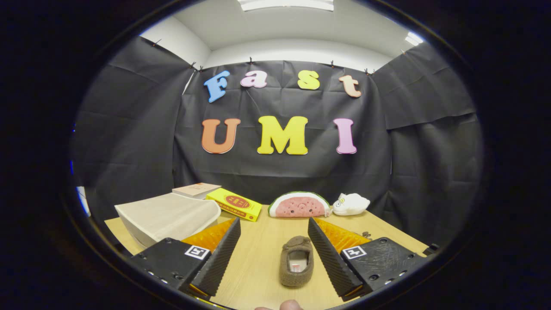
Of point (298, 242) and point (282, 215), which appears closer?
point (298, 242)

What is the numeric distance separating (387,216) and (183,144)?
1809mm

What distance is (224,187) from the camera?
95.2 cm

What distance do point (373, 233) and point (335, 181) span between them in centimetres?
60.0

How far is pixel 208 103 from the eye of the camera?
3.275 ft

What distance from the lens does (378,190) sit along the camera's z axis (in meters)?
0.876

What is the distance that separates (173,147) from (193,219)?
98.3 centimetres

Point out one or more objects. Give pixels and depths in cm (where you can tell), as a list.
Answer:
- wooden table (262, 249): 33.9 cm
- watermelon-slice plush (299, 205): 61.9 cm
- small white plush (351, 204): 58.8 cm
- storage box (170, 217)
- yellow box (234, 204): 59.8 cm
- brown fuzzy slipper (296, 261)

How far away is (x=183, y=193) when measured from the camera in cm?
53.3

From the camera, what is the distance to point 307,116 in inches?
38.49

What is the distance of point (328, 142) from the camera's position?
3.139ft

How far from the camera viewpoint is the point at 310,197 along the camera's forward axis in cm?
63.2

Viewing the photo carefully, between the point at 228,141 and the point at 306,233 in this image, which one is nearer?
the point at 306,233

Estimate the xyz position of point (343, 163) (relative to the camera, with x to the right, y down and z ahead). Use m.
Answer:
(0.468, 0.057, 0.945)

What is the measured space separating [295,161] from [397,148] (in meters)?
0.850

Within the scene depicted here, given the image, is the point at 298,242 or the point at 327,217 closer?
the point at 298,242

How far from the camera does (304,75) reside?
38.55 inches

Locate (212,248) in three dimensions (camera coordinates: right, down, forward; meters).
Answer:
(-0.051, 0.079, 0.073)
